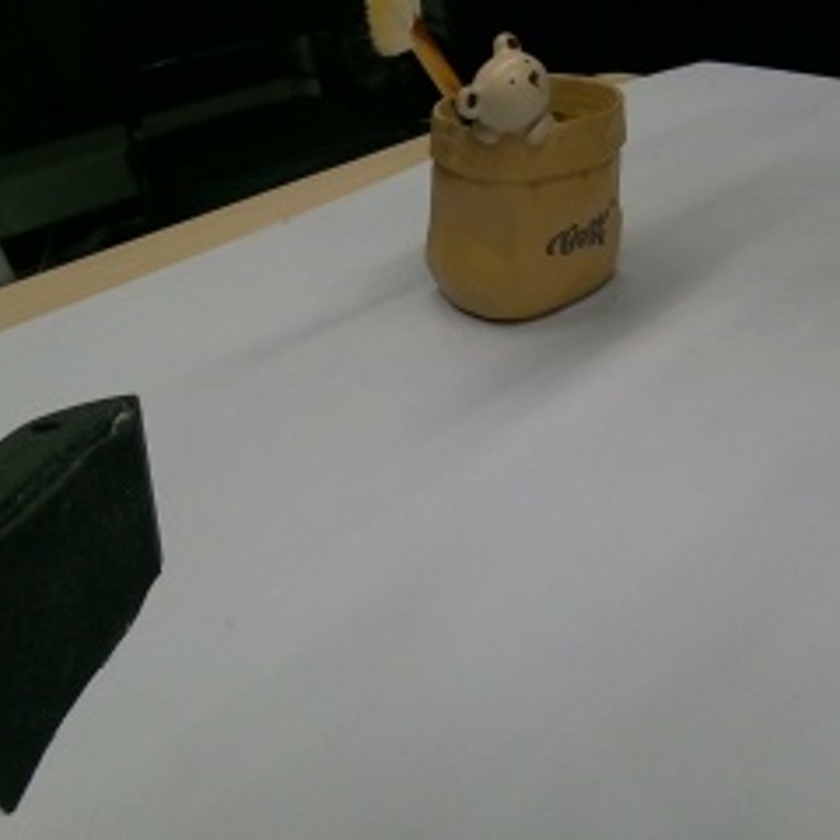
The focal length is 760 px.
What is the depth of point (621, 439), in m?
0.253
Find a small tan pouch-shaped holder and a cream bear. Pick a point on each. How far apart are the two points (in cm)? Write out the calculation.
Small tan pouch-shaped holder: pixel (526, 208), depth ≈ 28.5 cm
Cream bear: pixel (505, 96), depth ≈ 25.4 cm
Offset in the image plane ≈ 3.1 cm
Depth offset = 28.5 − 25.4 = 3.1 cm
Distance = √(offset in the image plane² + depth offset²) = √(3.1² + 3.1²) = 4.4 cm
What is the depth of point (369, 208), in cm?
42.4
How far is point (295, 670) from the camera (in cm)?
19.1
